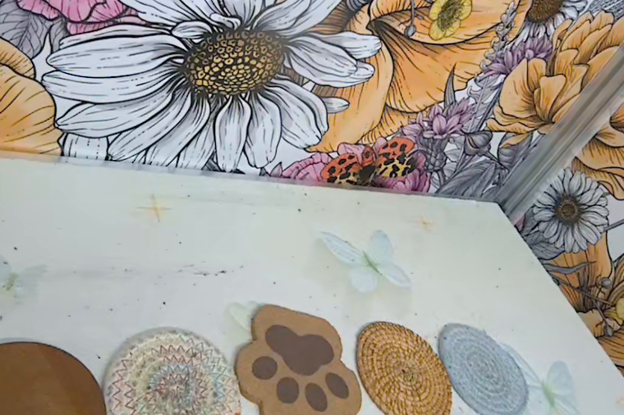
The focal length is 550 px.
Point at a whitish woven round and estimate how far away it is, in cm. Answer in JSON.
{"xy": [173, 401], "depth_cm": 41.1}
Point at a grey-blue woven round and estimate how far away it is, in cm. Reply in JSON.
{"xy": [485, 374], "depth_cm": 59.6}
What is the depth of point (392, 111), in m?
0.711
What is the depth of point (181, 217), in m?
0.559
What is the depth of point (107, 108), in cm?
55.2
